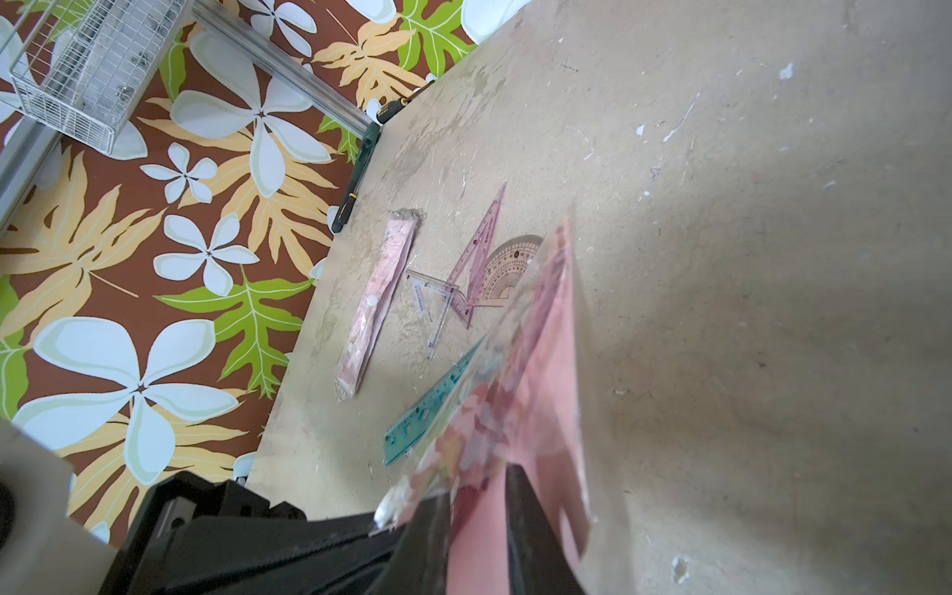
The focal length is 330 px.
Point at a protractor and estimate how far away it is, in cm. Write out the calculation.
Location: (507, 263)
Edges: (481, 305), (525, 235)
Size in pixels = √((525 − 481)² + (305 − 235)²) = 83 px
Physical size ≈ 6.5 cm
Depth = focal length × physical size / size in pixels = 330 × 6.5 / 83 = 25.8 cm
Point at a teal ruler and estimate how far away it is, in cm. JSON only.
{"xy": [411, 426], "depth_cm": 29.9}
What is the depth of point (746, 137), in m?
0.172
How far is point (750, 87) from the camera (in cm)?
17.9
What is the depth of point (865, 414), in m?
0.116
